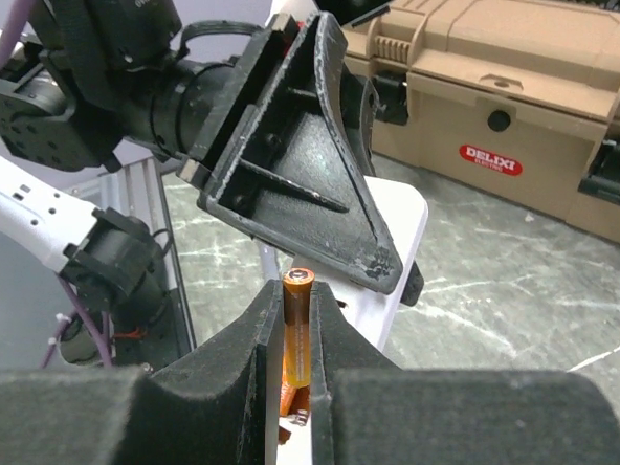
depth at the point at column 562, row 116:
42.4 cm
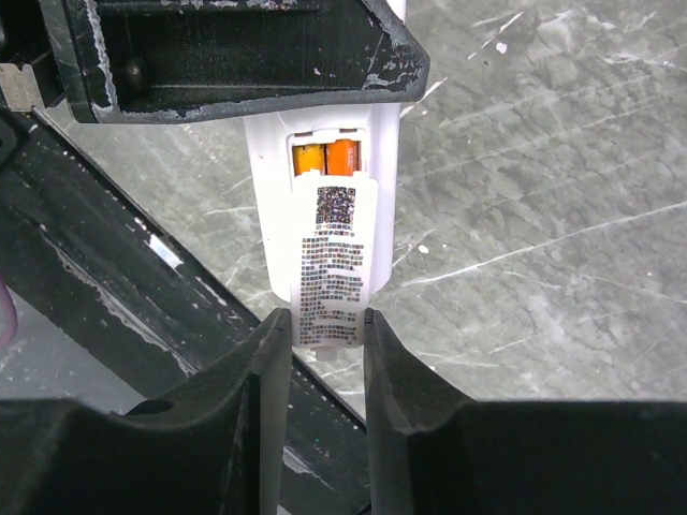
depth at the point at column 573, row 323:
36.4 cm
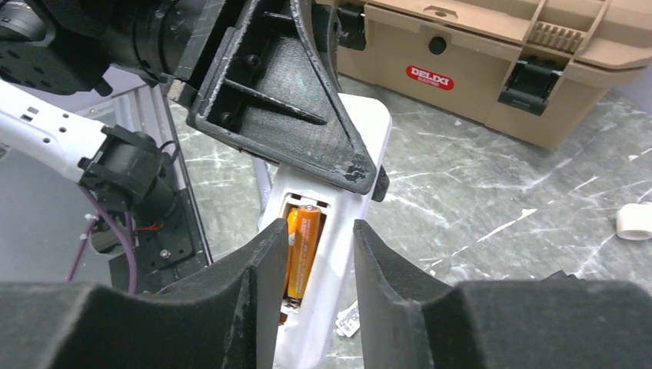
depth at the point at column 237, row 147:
16.4 cm
